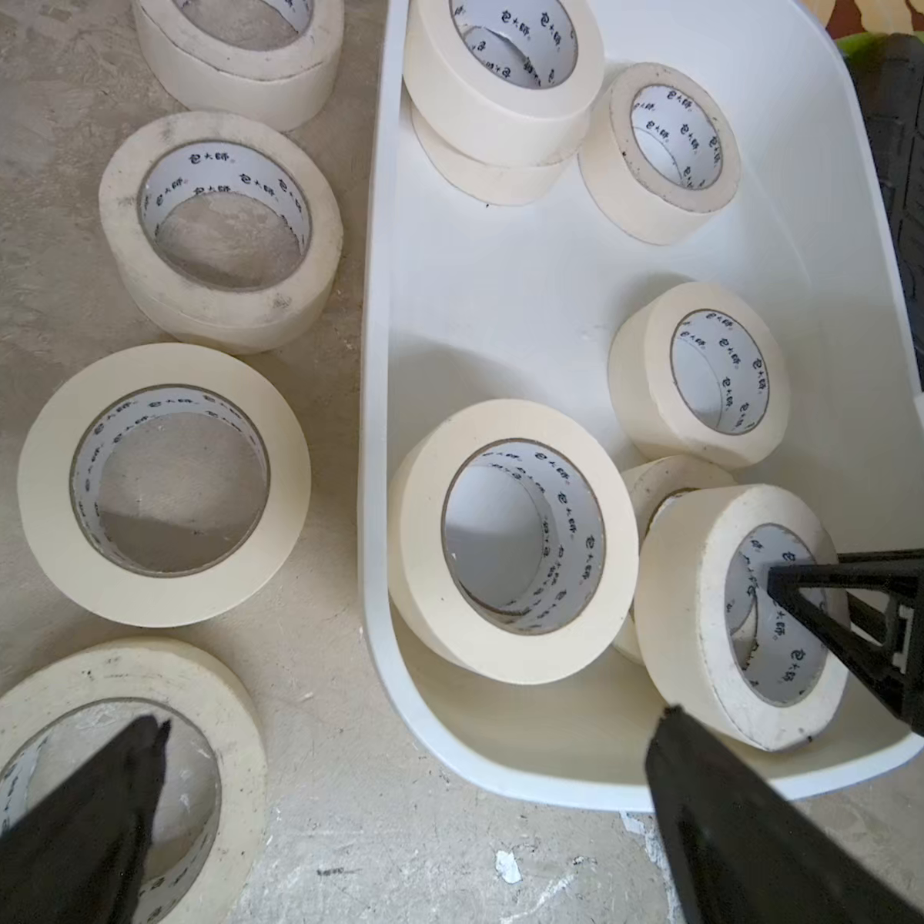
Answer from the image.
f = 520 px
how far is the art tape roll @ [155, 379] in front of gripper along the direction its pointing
16 cm
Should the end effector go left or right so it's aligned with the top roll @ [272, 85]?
left
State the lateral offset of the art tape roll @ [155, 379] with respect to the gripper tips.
left: 12 cm
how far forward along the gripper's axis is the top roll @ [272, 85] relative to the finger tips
28 cm
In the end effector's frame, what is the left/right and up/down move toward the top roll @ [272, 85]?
left: 8 cm / up: 13 cm
